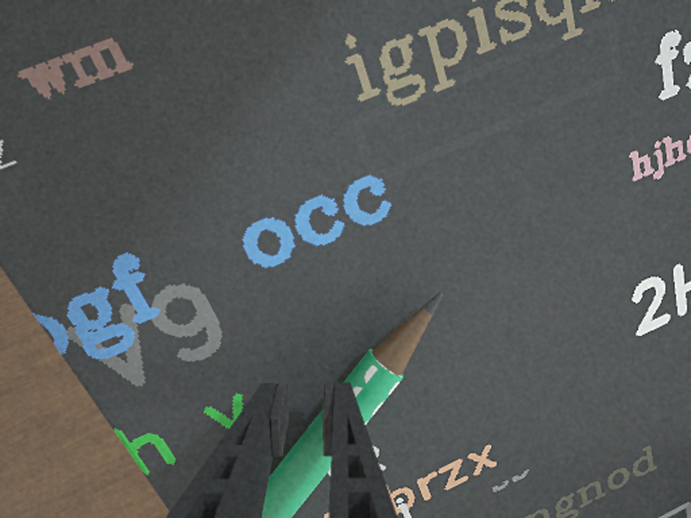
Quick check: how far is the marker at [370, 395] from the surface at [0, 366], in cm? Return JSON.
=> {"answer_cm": 93.9}
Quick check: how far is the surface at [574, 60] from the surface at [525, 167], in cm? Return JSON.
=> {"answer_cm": 2.9}
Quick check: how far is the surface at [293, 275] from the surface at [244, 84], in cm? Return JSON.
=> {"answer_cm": 4.6}
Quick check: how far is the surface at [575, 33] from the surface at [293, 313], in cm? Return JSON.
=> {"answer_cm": 10.0}
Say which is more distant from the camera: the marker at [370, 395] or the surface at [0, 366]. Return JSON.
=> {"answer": "surface at [0, 366]"}
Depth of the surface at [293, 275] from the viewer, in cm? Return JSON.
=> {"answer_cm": 11.7}
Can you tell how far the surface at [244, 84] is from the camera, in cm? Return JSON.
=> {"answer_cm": 10.2}
